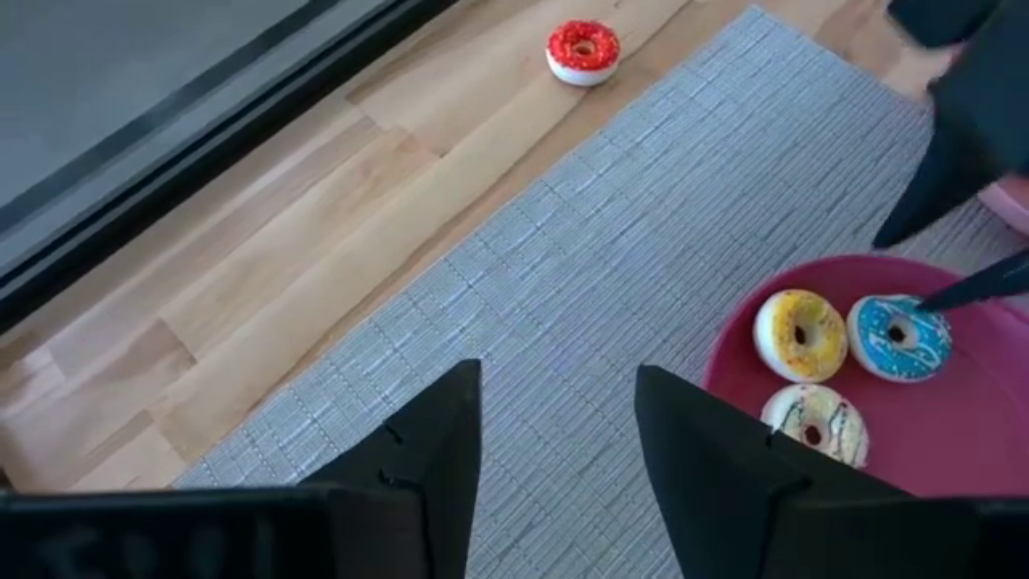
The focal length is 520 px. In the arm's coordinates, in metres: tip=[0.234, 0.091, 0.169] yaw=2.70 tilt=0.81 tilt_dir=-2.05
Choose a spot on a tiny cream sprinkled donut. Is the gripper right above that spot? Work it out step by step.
Tiny cream sprinkled donut: pixel (809, 410)
Going straight down, the gripper lands at: (530, 483)
Error right in the picture ≈ 0.136 m
Error up in the picture ≈ 0.029 m
Picture right, in the arm's axes = (cos(yaw), sin(yaw)) = (cos(2.70), sin(2.70)) = (-0.904, 0.427)
Picture up, in the arm's axes = (-sin(yaw), cos(yaw)) = (-0.427, -0.904)
Move = error right × picture right + error up × picture up = 0.136 × (-0.904, 0.427) + 0.029 × (-0.427, -0.904) = (-0.135, 0.032) m
New position = tip + move = (0.234, 0.091) + (-0.135, 0.032) = (0.099, 0.123) m
Distance to move = √((-0.135)² + 0.032²) = 0.139 m
Lined up (within 0.02 m)? 0.139 ≥ 0.02, so no
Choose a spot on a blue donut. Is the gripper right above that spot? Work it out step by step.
Blue donut: pixel (902, 346)
Going straight down, the gripper lands at: (530, 483)
Error right in the picture ≈ 0.191 m
Error up in the picture ≈ 0.060 m
Picture right, in the arm's axes = (cos(yaw), sin(yaw)) = (cos(2.70), sin(2.70)) = (-0.904, 0.427)
Picture up, in the arm's axes = (-sin(yaw), cos(yaw)) = (-0.427, -0.904)
Move = error right × picture right + error up × picture up = 0.191 × (-0.904, 0.427) + 0.060 × (-0.427, -0.904) = (-0.198, 0.027) m
New position = tip + move = (0.234, 0.091) + (-0.198, 0.027) = (0.036, 0.118) m
Distance to move = √((-0.198)² + 0.027²) = 0.200 m
Lined up (within 0.02 m)? 0.200 ≥ 0.02, so no
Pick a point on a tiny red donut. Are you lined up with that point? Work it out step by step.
Tiny red donut: pixel (584, 47)
Going straight down, the gripper lands at: (530, 483)
Error right in the picture ≈ 0.040 m
Error up in the picture ≈ 0.274 m
Picture right, in the arm's axes = (cos(yaw), sin(yaw)) = (cos(2.70), sin(2.70)) = (-0.904, 0.427)
Picture up, in the arm's axes = (-sin(yaw), cos(yaw)) = (-0.427, -0.904)
Move = error right × picture right + error up × picture up = 0.040 × (-0.904, 0.427) + 0.274 × (-0.427, -0.904) = (-0.153, -0.231) m
New position = tip + move = (0.234, 0.091) + (-0.153, -0.231) = (0.081, -0.140) m
Distance to move = √((-0.153)² + (-0.231)²) = 0.277 m
Lined up (within 0.02 m)? 0.277 ≥ 0.02, so no
